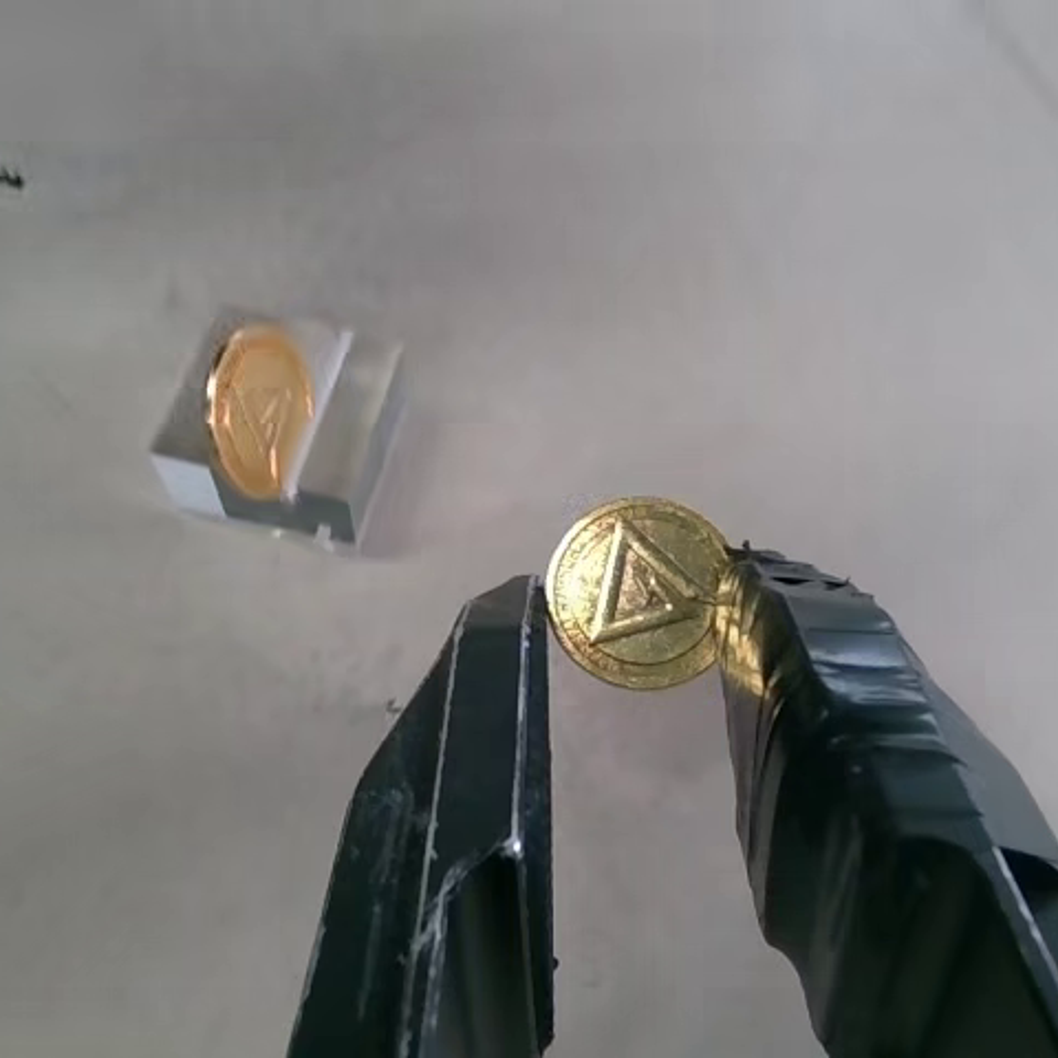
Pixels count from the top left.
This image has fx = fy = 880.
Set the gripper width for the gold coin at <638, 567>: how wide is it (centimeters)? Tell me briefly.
Around 1.9 centimetres, I'd say.
